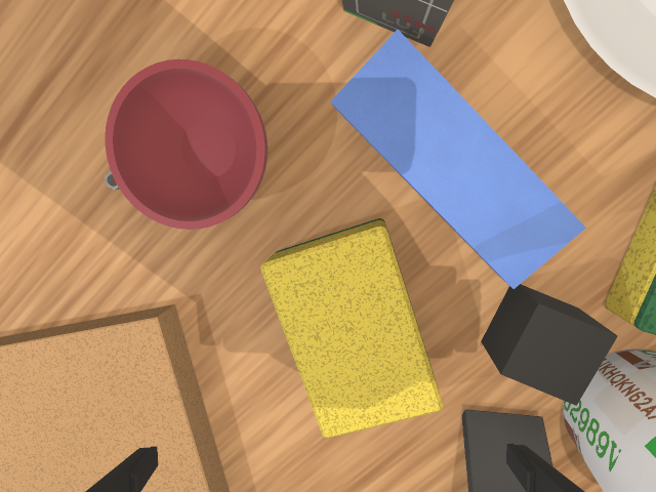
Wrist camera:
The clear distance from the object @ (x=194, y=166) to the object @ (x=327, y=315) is 3 centimetres.
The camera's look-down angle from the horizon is 77 deg.
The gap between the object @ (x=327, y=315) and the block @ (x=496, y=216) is 2 centimetres.
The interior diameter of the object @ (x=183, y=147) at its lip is 7 centimetres.
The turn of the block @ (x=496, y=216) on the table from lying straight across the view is 45 deg.
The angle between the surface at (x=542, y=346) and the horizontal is 0 deg.
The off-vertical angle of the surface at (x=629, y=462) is 2 deg.
